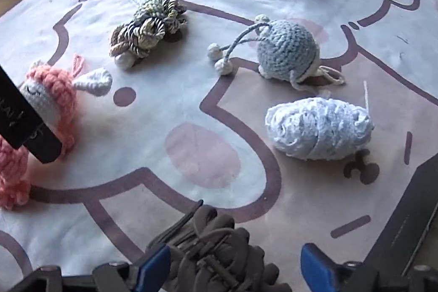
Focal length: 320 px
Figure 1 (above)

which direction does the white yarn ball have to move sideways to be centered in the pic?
left
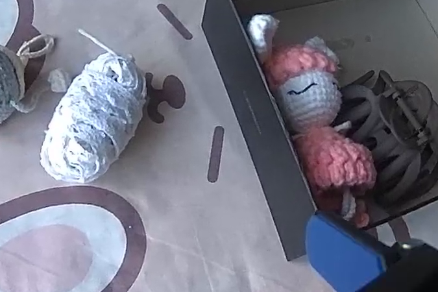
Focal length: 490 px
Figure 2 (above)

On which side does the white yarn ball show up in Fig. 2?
left
